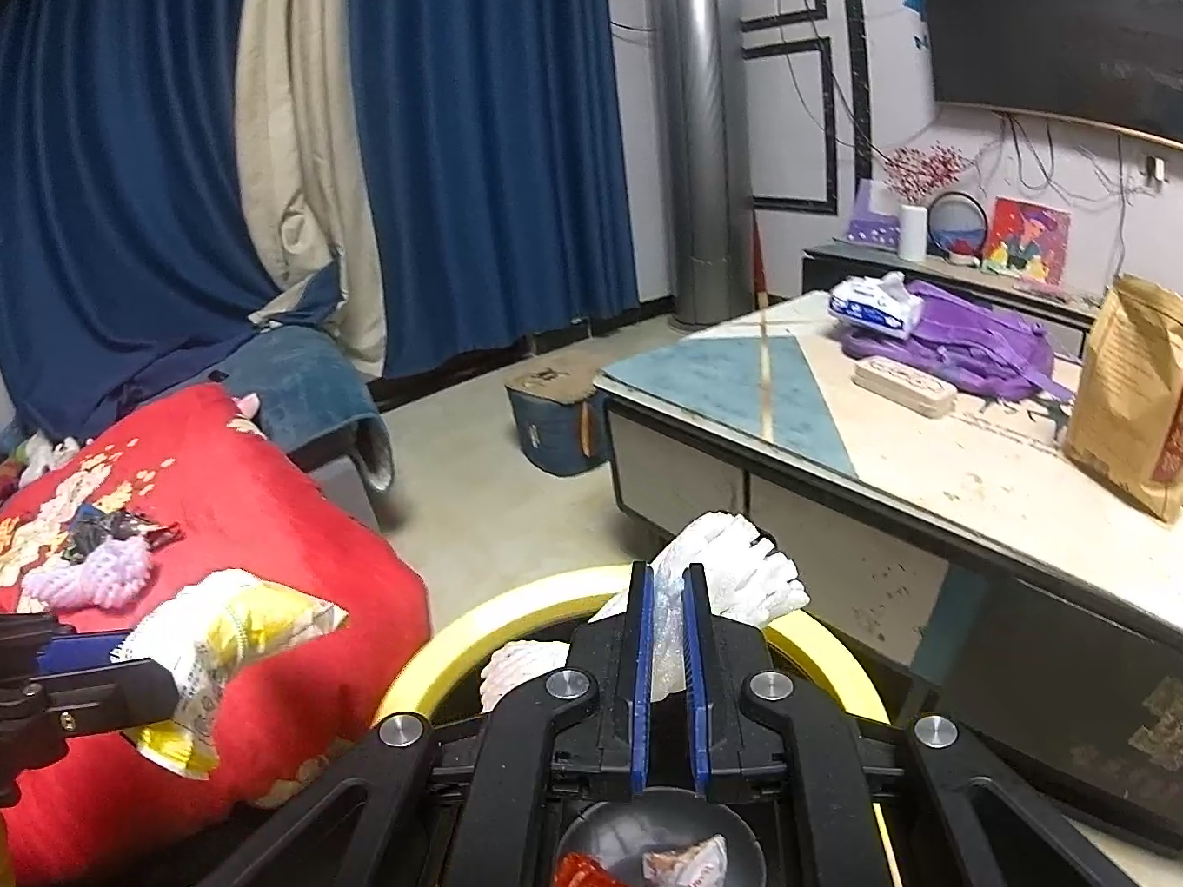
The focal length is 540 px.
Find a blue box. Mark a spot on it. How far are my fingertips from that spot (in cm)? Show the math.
Where the fingertips would meet: at (671, 595), depth ≈ 12.9 cm
Blue box: at (553, 417), depth ≈ 131.2 cm
Forward = object depth − fingertip depth = 131.2 − 12.9 = 118.3 cm
Right of the fingertips ≈ -28.5 cm
Down from the fingertips ≈ -11.5 cm
Distance = √(forward² + right² + down²) = √(118.3² + (-28.5)² + (-11.5)²) = 122.2 cm
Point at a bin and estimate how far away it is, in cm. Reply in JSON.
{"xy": [496, 617], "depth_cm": 31.5}
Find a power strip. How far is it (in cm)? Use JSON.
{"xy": [906, 387], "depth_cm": 69.5}
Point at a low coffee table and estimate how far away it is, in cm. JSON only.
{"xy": [974, 469], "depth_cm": 55.7}
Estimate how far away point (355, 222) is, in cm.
150.3
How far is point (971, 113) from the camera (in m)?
1.402
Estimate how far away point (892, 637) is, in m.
0.615
